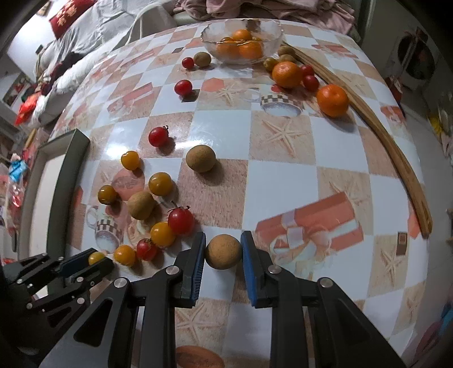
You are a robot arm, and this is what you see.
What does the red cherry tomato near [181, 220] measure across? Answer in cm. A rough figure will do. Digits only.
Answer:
2
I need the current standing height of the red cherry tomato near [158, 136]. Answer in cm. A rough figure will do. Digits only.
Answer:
2
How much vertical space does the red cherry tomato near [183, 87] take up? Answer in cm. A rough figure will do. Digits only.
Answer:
2
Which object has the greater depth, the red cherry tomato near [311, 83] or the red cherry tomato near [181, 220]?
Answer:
red cherry tomato near [311, 83]
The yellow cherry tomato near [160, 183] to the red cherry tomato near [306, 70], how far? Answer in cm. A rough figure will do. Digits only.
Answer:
22
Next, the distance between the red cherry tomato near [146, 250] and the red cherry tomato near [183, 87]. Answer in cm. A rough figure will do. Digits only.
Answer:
19
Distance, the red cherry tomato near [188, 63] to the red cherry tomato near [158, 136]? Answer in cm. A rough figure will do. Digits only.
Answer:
15
